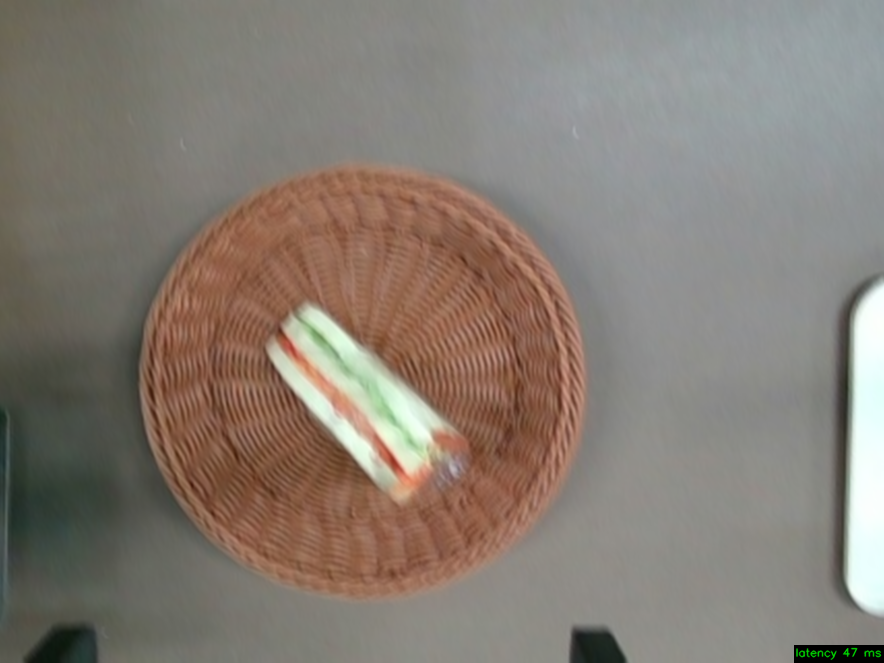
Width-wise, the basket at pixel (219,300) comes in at 29.5 centimeters.
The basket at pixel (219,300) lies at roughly 54.9 centimeters from the camera.
